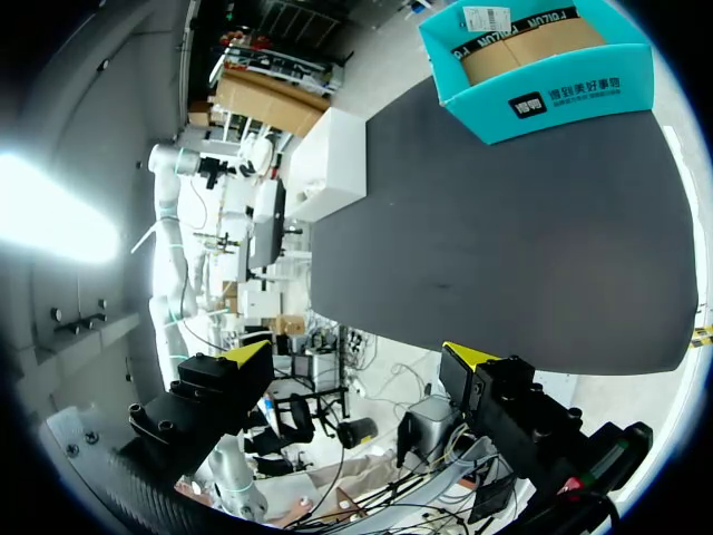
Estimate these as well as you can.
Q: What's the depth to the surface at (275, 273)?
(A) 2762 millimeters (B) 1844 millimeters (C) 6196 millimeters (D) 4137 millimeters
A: D
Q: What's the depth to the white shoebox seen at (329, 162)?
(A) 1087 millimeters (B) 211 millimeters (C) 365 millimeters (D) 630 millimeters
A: D
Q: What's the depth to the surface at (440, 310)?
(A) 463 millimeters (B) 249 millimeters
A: A
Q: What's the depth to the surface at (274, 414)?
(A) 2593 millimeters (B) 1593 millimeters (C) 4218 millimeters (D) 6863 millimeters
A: B
